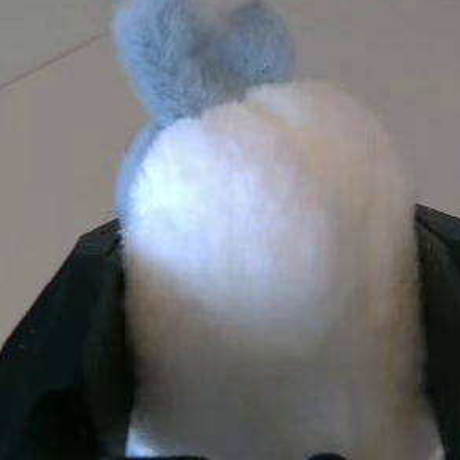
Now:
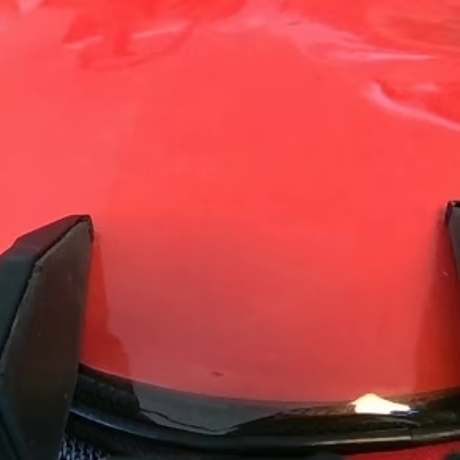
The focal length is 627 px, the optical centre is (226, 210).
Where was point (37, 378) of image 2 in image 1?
on the gripper
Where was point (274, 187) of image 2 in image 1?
out of view
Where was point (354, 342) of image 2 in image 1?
out of view
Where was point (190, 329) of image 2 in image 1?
out of view
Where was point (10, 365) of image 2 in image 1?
on the gripper
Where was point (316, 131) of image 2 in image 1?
out of view
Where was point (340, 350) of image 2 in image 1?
out of view
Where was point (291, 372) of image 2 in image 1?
out of view
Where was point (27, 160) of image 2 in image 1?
out of view
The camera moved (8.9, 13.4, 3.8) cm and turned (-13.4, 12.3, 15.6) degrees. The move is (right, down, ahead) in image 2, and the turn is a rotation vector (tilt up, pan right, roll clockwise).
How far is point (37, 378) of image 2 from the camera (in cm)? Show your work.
Same point in image 1: it moves with the camera, so can't triangulate
Estimated depth ~ 8.8 cm
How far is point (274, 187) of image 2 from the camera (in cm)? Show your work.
Same point in image 1: out of view, so can't triangulate
Estimated depth ~ 13.0 cm
